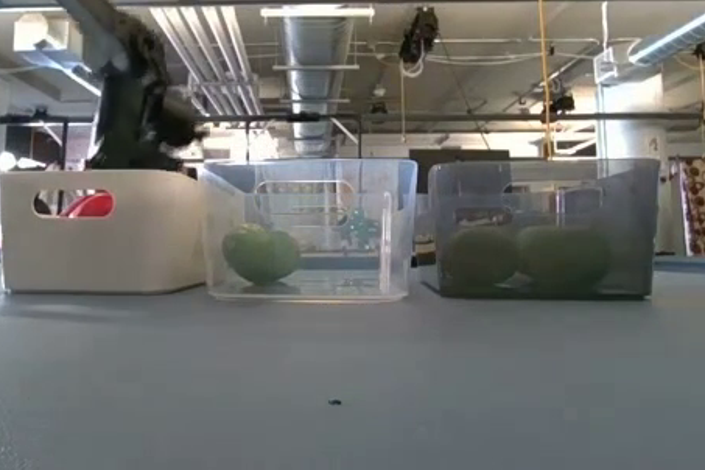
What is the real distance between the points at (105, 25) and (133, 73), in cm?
6.9
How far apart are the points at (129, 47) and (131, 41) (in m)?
0.009
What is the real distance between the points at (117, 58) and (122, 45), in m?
0.025
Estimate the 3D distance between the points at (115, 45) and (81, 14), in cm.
5.1
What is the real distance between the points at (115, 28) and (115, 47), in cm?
2.2
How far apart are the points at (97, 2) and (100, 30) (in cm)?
3.3
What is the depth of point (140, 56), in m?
0.647
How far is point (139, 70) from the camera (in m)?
0.656
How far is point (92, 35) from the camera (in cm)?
63.6
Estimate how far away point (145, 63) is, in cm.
66.0
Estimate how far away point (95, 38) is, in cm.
63.7
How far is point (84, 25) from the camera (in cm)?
62.9
